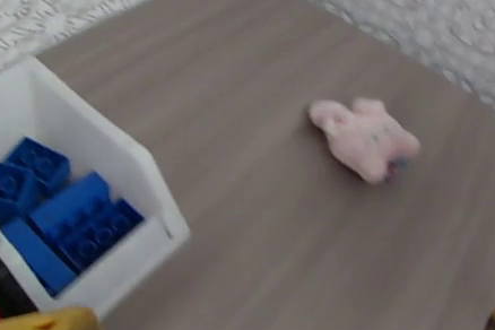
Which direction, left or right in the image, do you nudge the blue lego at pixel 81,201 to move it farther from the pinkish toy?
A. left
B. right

A. left

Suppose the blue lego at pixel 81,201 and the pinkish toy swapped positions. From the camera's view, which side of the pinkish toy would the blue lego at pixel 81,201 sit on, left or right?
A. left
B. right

B. right

